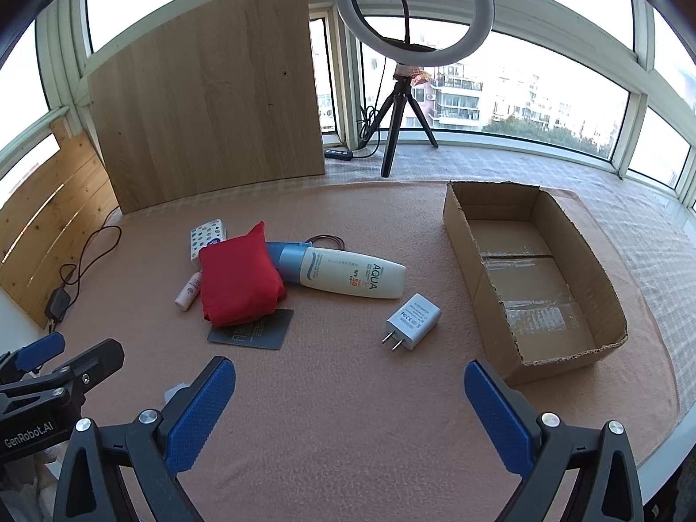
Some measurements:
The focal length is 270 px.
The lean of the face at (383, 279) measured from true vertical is 52°.
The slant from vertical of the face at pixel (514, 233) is 89°.
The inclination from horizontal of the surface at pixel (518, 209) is 79°.
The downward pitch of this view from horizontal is 47°.
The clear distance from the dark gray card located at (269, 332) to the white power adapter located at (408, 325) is 10.4cm.
